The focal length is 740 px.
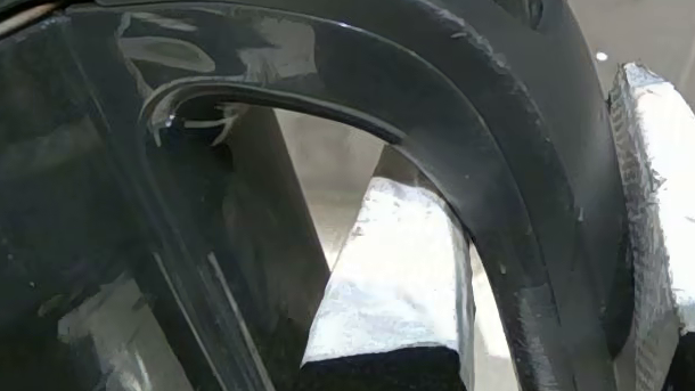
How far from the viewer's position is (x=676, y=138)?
103 millimetres

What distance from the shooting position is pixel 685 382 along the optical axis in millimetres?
74

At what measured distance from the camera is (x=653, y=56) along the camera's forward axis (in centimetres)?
39.3

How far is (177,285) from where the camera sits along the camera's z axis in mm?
127

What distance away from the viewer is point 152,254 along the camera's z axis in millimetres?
122

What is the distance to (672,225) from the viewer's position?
8.8 cm

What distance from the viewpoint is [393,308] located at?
0.287 feet

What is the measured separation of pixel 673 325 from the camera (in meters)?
0.079
